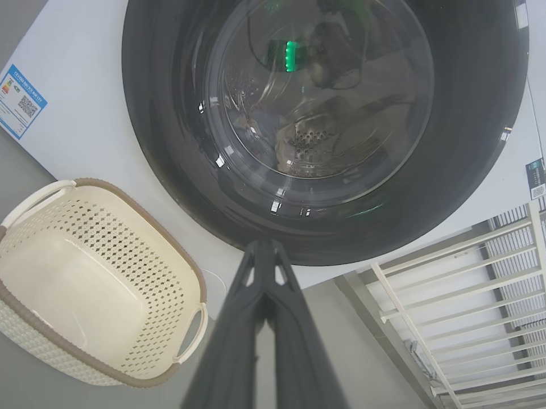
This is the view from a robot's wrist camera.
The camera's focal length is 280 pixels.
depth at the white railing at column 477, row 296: 1658 mm
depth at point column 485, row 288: 1595 mm
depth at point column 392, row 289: 1747 mm
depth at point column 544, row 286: 1409 mm
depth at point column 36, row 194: 314 mm
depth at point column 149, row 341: 460 mm
